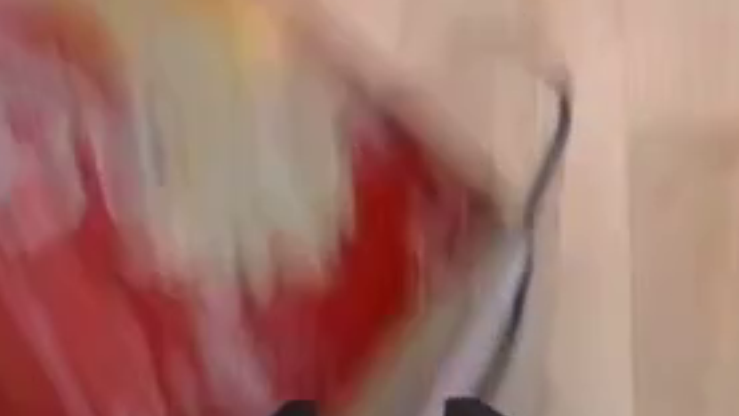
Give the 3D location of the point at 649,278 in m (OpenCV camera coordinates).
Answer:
(0.086, 0.023, 0.273)

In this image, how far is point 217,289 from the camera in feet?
0.519

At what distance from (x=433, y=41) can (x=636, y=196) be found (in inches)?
4.67

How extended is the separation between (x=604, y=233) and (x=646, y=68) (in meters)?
0.078

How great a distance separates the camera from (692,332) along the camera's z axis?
25.8 cm

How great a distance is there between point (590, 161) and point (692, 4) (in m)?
0.086

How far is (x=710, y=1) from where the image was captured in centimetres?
34.6

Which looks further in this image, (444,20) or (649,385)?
(444,20)

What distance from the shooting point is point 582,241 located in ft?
0.946

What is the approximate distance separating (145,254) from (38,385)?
0.030 metres

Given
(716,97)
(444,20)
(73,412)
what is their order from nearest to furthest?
1. (73,412)
2. (716,97)
3. (444,20)

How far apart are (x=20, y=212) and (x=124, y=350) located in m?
0.031

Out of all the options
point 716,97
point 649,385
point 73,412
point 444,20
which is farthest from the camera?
point 444,20

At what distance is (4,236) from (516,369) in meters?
0.163

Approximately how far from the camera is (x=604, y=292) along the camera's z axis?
0.274 meters

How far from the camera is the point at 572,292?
276 millimetres

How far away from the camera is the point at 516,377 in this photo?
0.859ft

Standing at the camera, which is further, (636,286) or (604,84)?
(604,84)

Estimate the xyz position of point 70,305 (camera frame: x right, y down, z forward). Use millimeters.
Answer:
(-54, 17, 151)

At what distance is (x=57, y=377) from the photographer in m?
0.148

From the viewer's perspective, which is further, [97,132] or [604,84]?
[604,84]

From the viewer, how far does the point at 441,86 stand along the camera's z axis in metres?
0.353

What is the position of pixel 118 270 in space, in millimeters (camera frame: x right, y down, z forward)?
(-46, 11, 154)
